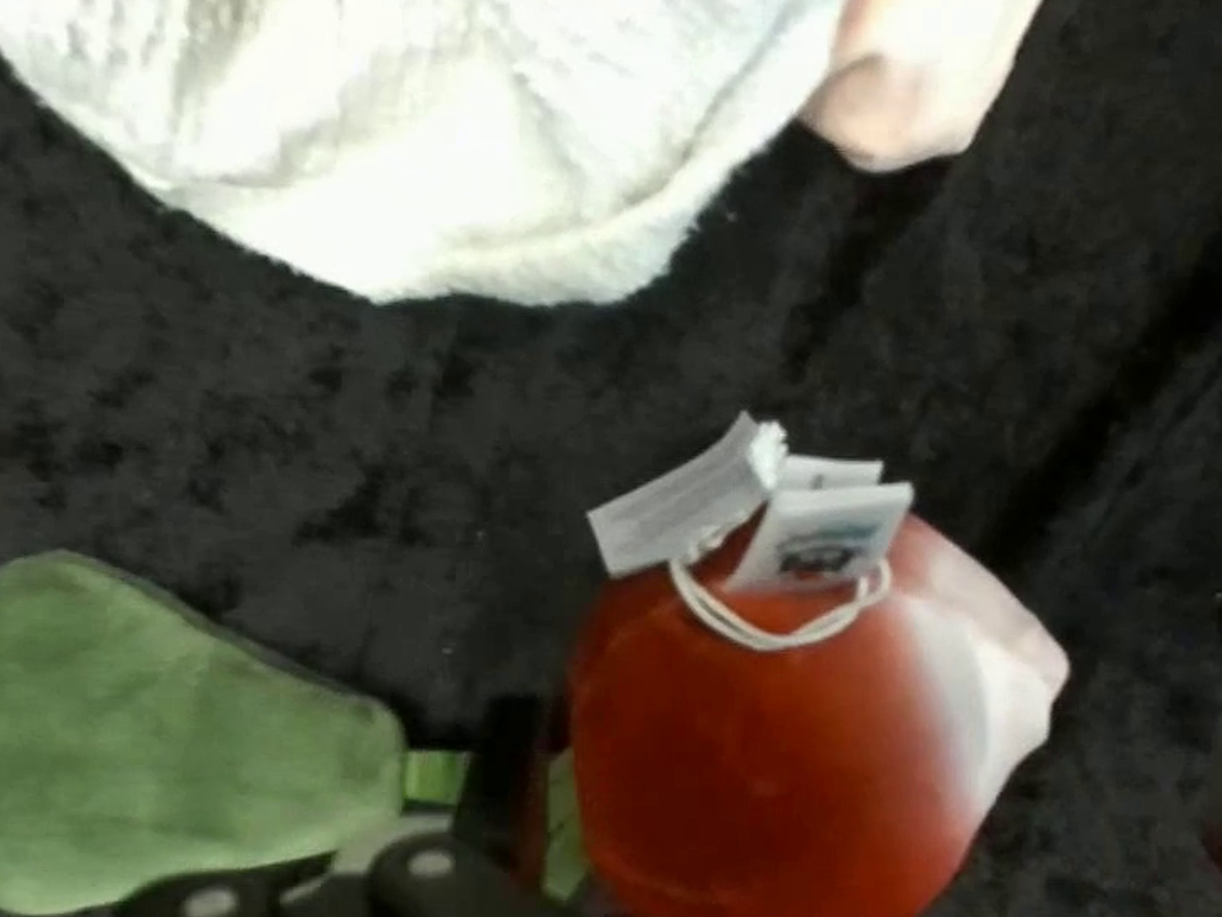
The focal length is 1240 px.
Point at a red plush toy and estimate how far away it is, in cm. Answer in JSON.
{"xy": [745, 784], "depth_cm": 17.1}
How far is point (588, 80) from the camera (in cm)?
14.8
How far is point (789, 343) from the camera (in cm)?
22.3
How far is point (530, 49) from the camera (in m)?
0.148
